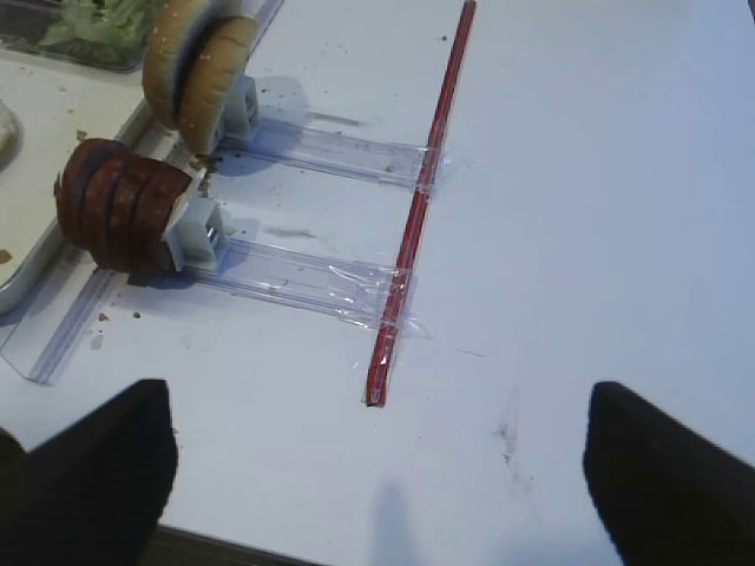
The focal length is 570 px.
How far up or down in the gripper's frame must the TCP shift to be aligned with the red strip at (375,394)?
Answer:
down: 10.0 cm
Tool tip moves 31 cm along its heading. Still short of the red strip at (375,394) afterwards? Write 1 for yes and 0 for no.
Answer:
0
